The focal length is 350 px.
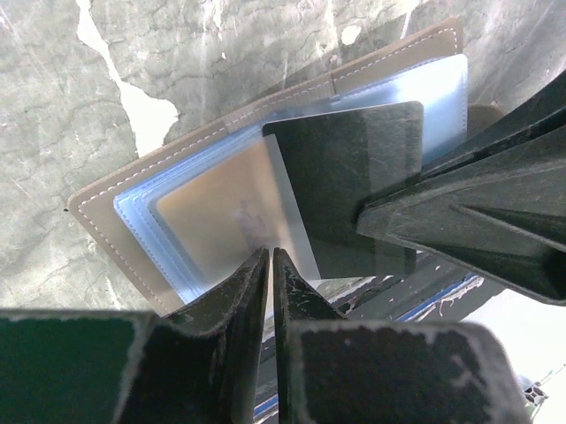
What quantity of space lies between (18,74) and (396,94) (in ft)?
0.410

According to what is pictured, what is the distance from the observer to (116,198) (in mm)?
114

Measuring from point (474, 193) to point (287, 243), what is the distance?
0.075 m

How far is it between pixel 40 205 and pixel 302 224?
9.5 centimetres

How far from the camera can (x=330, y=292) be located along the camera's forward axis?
0.201 metres

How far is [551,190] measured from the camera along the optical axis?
4.34 inches

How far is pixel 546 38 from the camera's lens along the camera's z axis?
18.0 centimetres

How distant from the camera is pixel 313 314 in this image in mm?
78

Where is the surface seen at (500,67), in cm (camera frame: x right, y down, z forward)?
(11.2, -7.5, 17.6)

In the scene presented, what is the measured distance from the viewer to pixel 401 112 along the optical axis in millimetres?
124

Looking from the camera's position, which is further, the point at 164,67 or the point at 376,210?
the point at 376,210

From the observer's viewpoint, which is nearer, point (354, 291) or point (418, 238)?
point (418, 238)

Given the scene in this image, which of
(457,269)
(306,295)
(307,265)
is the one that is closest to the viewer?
(306,295)

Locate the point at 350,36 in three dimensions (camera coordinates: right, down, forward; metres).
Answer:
(0.026, -0.068, 0.131)

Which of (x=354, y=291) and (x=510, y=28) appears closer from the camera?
(x=510, y=28)

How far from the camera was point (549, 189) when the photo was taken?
11.0cm

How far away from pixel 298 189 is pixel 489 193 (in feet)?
0.220

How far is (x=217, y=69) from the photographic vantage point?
0.377 feet

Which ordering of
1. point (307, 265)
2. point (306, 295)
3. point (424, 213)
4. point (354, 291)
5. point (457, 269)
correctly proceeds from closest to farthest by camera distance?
1. point (306, 295)
2. point (424, 213)
3. point (307, 265)
4. point (354, 291)
5. point (457, 269)

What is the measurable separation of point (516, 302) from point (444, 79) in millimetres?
303

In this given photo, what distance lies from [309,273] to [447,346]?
137 mm

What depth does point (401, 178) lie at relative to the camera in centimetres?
13.3

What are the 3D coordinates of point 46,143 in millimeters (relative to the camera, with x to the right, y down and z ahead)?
(-71, -21, 103)
